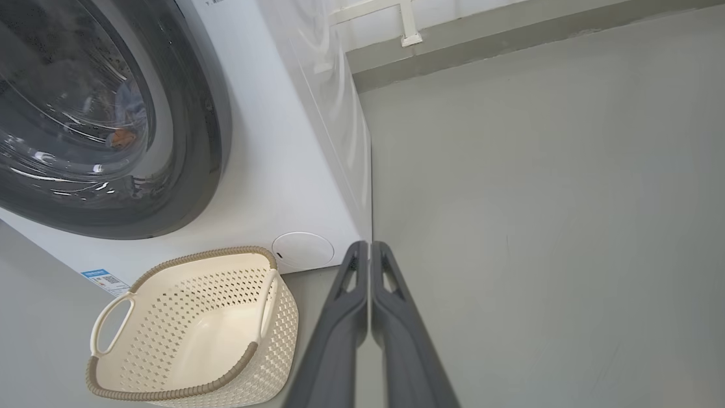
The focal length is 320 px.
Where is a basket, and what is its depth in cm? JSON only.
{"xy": [195, 355], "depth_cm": 54.4}
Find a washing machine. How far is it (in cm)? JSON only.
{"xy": [158, 139], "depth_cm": 35.3}
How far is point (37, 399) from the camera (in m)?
0.559
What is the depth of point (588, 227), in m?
0.466
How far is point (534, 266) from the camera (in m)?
0.451
